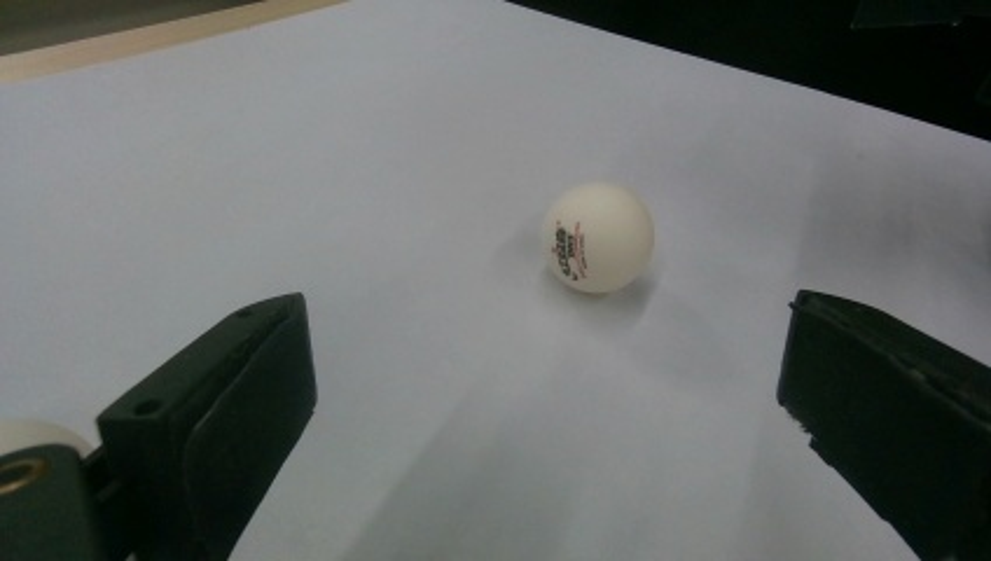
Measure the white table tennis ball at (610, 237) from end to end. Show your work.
True size ~ 3.7 cm
Endpoints: (543, 237), (653, 237)
Size in pixels = 653 - 543 = 110 px
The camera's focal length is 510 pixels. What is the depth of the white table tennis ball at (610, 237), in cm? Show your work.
Distance = focal length * true size / size in pixels = 510 * 3.7 / 110 = 17.2 cm
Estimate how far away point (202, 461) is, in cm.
5.8
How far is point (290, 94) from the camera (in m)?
0.289
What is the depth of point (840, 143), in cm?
30.7
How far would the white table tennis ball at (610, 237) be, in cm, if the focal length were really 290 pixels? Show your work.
Distance = focal length * true size / size in pixels = 290 * 3.7 / 110 = 9.8 cm
